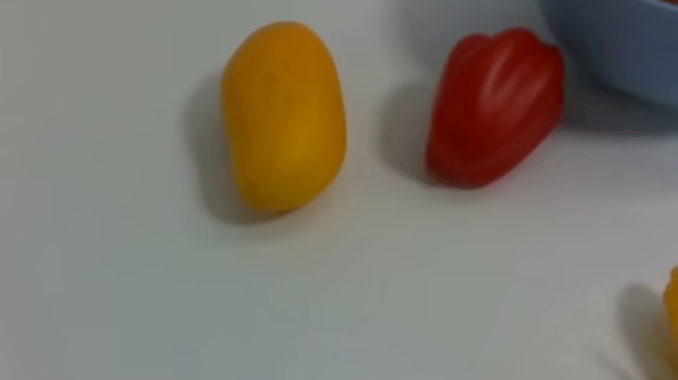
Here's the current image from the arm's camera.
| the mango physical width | 53 millimeters |
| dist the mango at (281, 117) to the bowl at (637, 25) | 160 millimeters |
